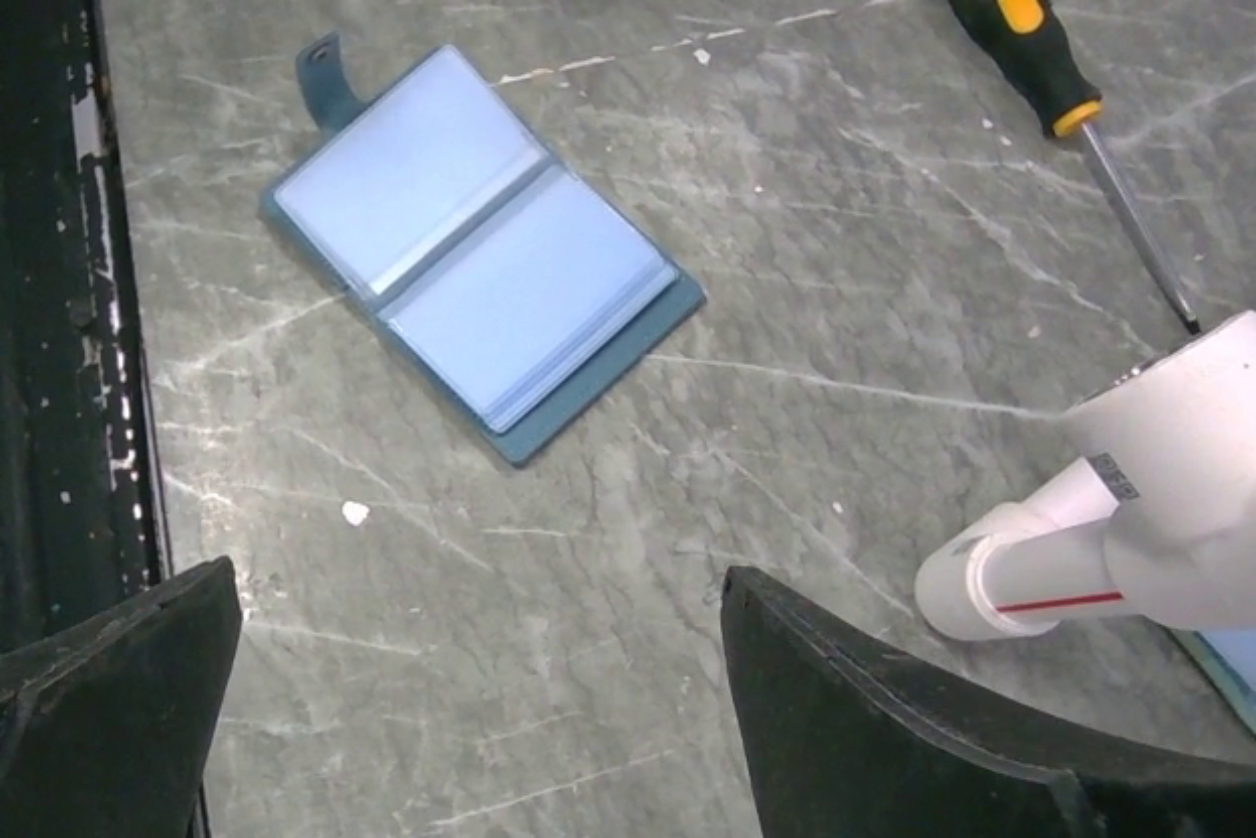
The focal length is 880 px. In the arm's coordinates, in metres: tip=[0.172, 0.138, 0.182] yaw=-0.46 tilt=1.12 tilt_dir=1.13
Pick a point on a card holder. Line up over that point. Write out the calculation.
Card holder: pixel (512, 283)
Where the gripper would land: (512, 648)
Offset right in the picture ≈ -0.001 m
Offset up in the picture ≈ 0.139 m
Picture right, in the arm's axes = (cos(yaw), sin(yaw)) = (cos(-0.46), sin(-0.46)) = (0.896, -0.444)
Picture up, in the arm's axes = (-sin(yaw), cos(yaw)) = (0.444, 0.896)
Move = offset right * picture right + offset up * picture up = -0.001 * (0.896, -0.444) + 0.139 * (0.444, 0.896) = (0.061, 0.125) m
New position = tip + move = (0.172, 0.138) + (0.061, 0.125) = (0.233, 0.263) m
Length of the move = sqrt(0.061^2 + 0.125^2) = 0.139 m
Lined up before moving (within 0.02 m)? 0.139 >= 0.02, so no
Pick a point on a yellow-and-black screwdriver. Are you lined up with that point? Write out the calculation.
Yellow-and-black screwdriver: pixel (1027, 51)
Where the gripper would land: (512, 648)
Offset right in the picture ≈ 0.207 m
Offset up in the picture ≈ 0.234 m
Picture right, in the arm's axes = (cos(yaw), sin(yaw)) = (cos(-0.46), sin(-0.46)) = (0.896, -0.444)
Picture up, in the arm's axes = (-sin(yaw), cos(yaw)) = (0.444, 0.896)
Move = offset right * picture right + offset up * picture up = 0.207 * (0.896, -0.444) + 0.234 * (0.444, 0.896) = (0.289, 0.118) m
New position = tip + move = (0.172, 0.138) + (0.289, 0.118) = (0.461, 0.256) m
Length of the move = sqrt(0.289^2 + 0.118^2) = 0.312 m
Lined up (within 0.02 m)? 0.312 >= 0.02, so no
